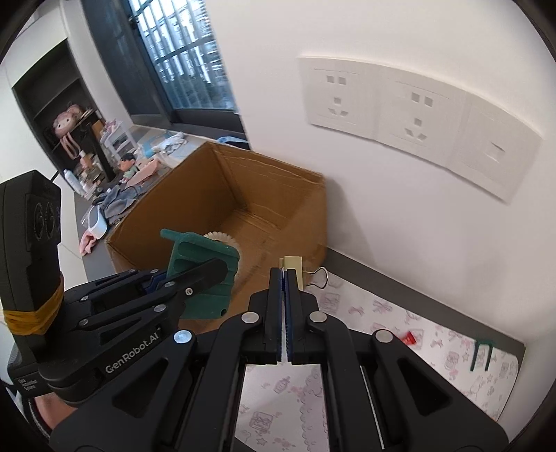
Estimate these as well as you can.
How far from the camera would you say the point at x=385, y=209 is (mm)? Roughly is fine. The picture puts the point at x=385, y=209 at a depth of 266 millimetres.
Which would the camera see as farther away: the patterned mat at x=434, y=347 or the point at x=247, y=241? In terms of distance to the camera, between the patterned mat at x=434, y=347 and the point at x=247, y=241 the larger belongs to the point at x=247, y=241.
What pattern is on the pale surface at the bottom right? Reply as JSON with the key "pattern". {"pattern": "floral"}
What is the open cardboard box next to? The open cardboard box is next to the white wall.
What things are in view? A black gripper, an open cardboard box, a teal item, wall sockets, a patterned surface, a small red object, a window and a pile of clutter are in view.
Distance of the point at x=316, y=169 from the lens (mm)? Roughly is fine. The point at x=316, y=169 sits 296 millimetres from the camera.
Depth check: which is nearer the camera, the point at x=170, y=85 or the point at x=264, y=120? Between the point at x=264, y=120 and the point at x=170, y=85, the nearer to the camera turns out to be the point at x=264, y=120.
